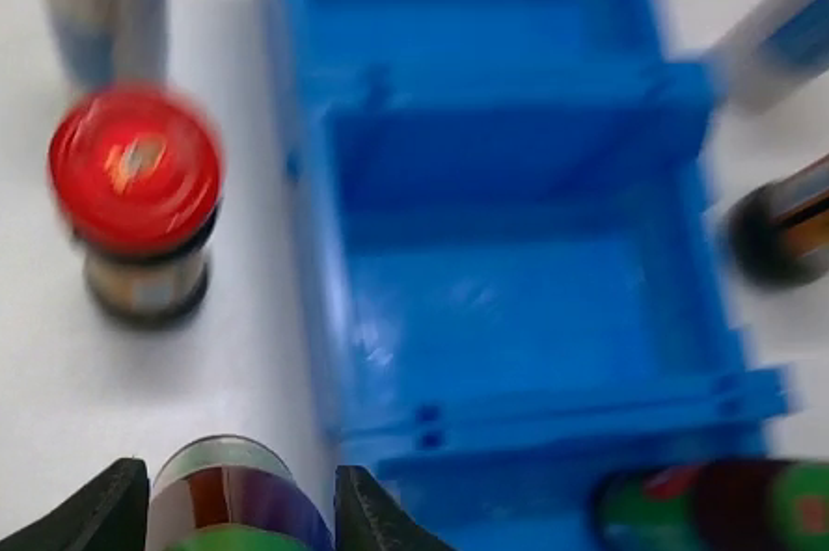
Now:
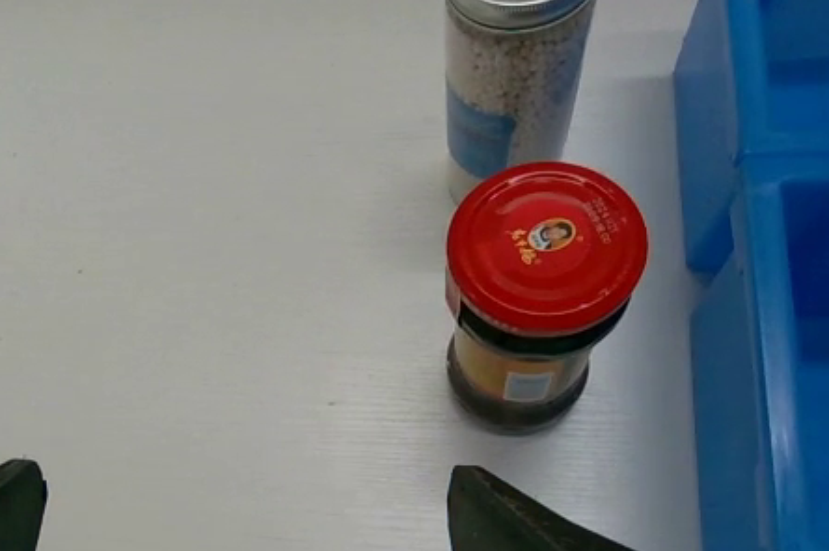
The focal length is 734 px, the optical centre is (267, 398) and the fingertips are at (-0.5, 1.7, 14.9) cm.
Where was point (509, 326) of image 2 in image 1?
[114, 246]
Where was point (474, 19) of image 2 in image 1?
out of view
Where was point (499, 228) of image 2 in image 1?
[92, 155]
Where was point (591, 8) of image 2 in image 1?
out of view
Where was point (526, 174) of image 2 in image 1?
[107, 103]
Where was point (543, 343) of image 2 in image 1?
[148, 256]
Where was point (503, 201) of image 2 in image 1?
[94, 127]
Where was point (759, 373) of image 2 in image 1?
[319, 270]
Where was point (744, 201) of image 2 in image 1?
[301, 125]
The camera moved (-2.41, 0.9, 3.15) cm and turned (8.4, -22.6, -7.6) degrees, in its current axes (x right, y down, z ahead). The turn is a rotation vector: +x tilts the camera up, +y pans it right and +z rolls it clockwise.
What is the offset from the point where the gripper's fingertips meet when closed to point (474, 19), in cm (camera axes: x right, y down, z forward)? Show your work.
Match in image 1: out of view, so can't triangulate
Depth by eye ≈ 28.0 cm
Right of the camera ≈ 8.0 cm
Down from the camera ≈ -14.6 cm
Offset = (right, down, depth) − fingertips = (8.0, -14.6, 28.0) − (-0.5, 1.7, 14.9) = (8.5, -16.3, 13.1) cm
Between the fingers? no
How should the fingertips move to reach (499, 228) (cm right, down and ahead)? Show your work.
Match in image 1: (92, 155)
Lens distortion: small
Without the rotation = (92, 155) rotated by (-8.4, 22.6, 7.6) degrees = (412, 271)
Disparity in x = 412 − 499 = -87 px
Pixels from centre = 412 − 267 = 145 px
Depth = (focal length × move right − pixels from centre × move ahead) ÷ disparity = (734 × (-2.41) − 145 × 3.15) ÷ (-87) = (-1768.94 − 456.75) ÷ (-87) = -2225.69 ÷ (-87) = 25.6 cm
Right of the camera = (x − centre x) × depth ÷ focal length = (499 − 267) × 25.6 ÷ 734 = 8.1 cm
Down from the camera = (y − centre y) × depth ÷ focal length = (228 − 398) × 25.6 ÷ 734 = -5.9 cm
Offset = (right, down, depth) − fingertips = (8.1, -5.9, 25.6) − (-0.5, 1.7, 14.9) = (8.6, -7.6, 10.7) cm
Between the fingers? no
